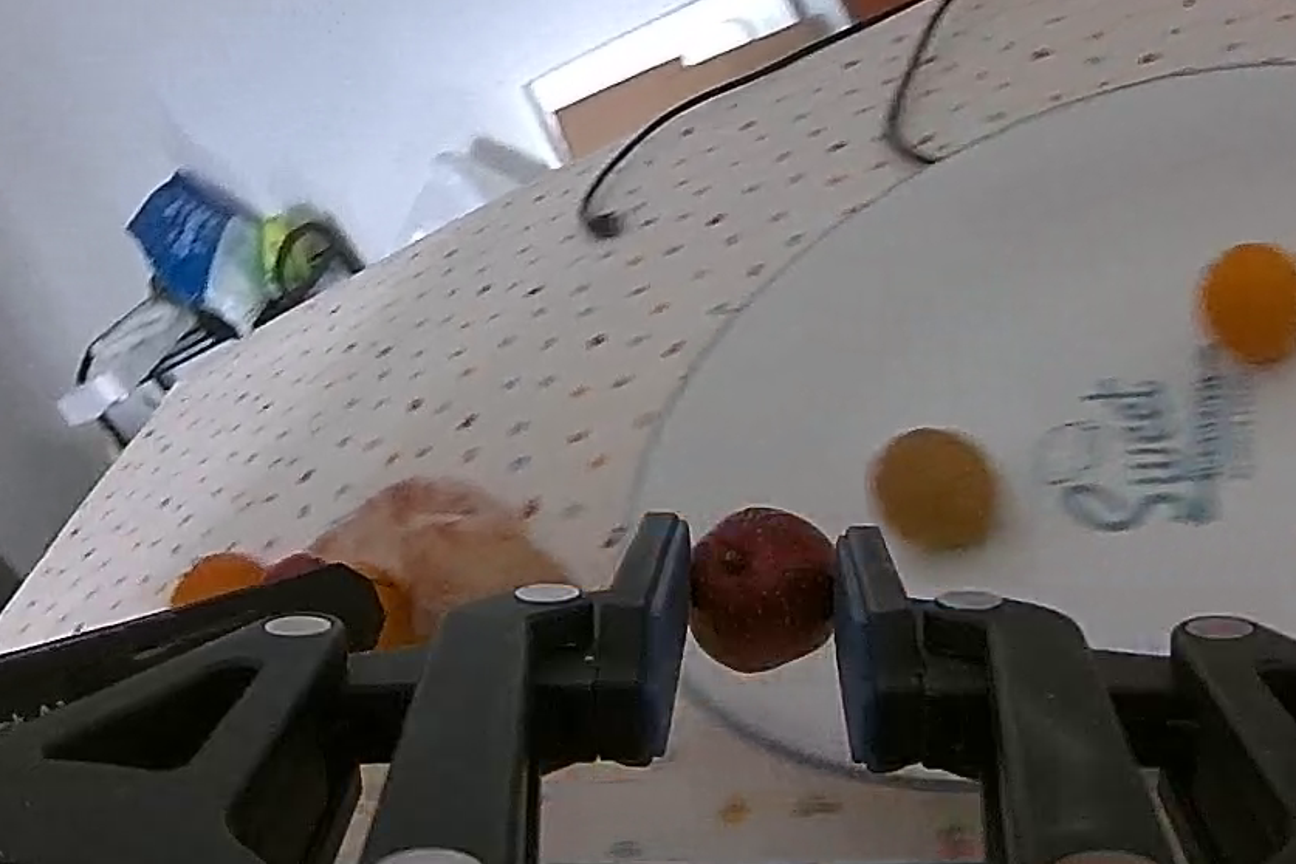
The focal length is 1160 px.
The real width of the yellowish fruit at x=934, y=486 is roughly 3 cm.
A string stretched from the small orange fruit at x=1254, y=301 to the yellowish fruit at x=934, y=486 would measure 8 cm.
